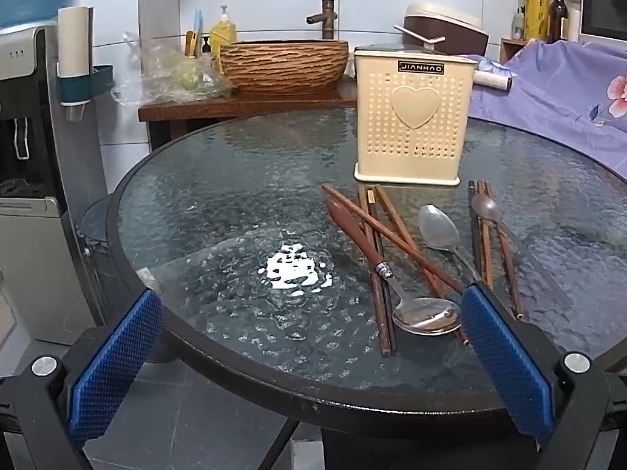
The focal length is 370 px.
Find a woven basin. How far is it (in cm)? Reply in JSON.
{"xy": [267, 66], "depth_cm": 93.4}
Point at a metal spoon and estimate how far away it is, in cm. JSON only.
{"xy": [483, 205], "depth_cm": 35.1}
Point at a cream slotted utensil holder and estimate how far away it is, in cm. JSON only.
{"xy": [412, 96], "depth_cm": 40.8}
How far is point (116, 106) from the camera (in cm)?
95.4
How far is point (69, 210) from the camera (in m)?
0.81
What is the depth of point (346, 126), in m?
0.72
